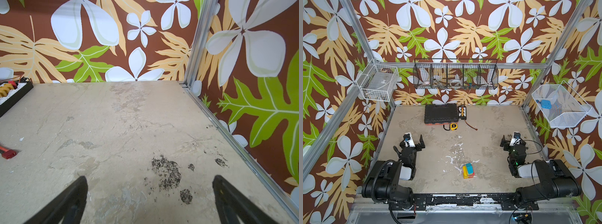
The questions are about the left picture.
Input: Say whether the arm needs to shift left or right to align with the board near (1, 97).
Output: left
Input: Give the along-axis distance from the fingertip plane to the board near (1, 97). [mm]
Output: 225
